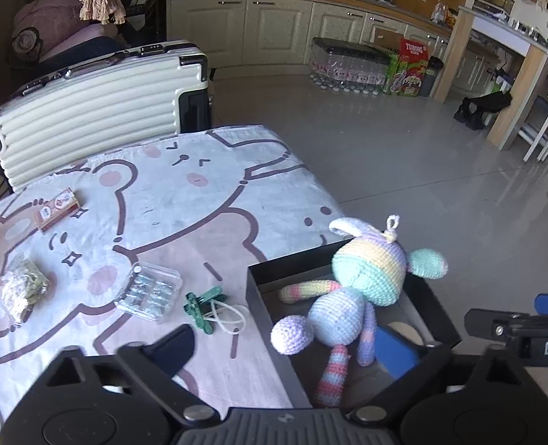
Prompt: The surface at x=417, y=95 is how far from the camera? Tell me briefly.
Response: 158.2 centimetres from the camera.

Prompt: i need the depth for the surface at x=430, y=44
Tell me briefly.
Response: Depth: 155.9 centimetres.

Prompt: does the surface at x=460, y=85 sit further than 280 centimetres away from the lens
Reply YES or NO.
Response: NO.

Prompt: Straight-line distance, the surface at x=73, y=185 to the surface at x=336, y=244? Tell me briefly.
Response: That's roughly 48.9 centimetres.

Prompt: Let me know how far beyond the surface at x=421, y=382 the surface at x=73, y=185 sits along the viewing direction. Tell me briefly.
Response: by 40.6 centimetres

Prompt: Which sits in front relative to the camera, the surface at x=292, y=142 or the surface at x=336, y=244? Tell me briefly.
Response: The surface at x=336, y=244, by the look of it.

